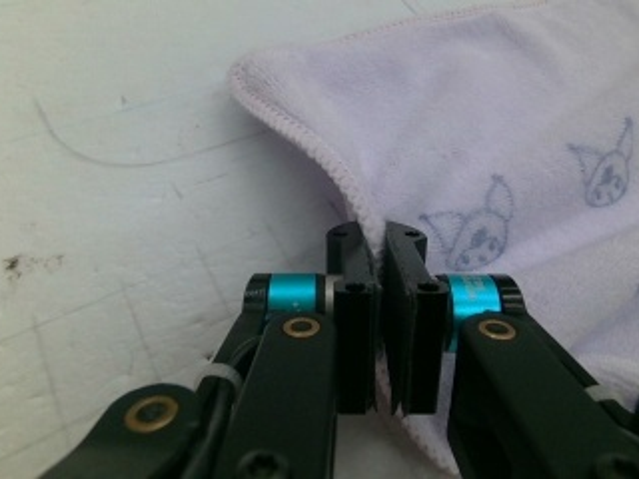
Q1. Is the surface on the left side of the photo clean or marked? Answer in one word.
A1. Marked

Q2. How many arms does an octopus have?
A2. An octopus has eight arms.

Q3. Distance, the spot at (600, 348) to the pale lilac towel at (546, 130) in m? Reply in plain English.
A3. Roughly 0.083 m.

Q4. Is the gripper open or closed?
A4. The gripper is closed on the edge of the cloth.

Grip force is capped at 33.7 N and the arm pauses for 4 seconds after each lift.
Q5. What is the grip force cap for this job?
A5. 33.7 N

Q6. What's the difference between how far the spot at (152, 208) is and how far the spot at (572, 448) is from the camera in m? Reply in plain English.
A6. by 0.071 m

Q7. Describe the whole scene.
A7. A black gripper with bright blue parts is holding the edge of a pale lilac cloth printed with small cartoon faces. The cloth spreads out to the right over a whitish surface that has faint lines and a few dark marks.

